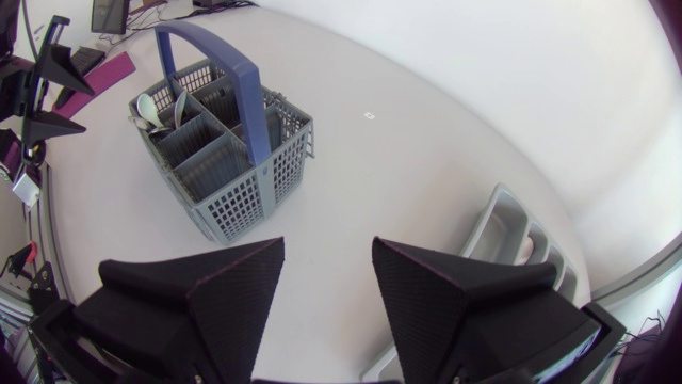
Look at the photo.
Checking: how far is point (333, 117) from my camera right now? about 434 millimeters
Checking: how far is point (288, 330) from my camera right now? about 231 millimeters
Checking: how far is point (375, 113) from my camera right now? about 461 millimeters
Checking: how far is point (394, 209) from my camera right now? about 343 millimeters
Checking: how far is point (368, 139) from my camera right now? about 415 millimeters
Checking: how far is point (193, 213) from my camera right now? about 192 millimeters
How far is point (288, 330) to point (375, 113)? about 400 millimeters
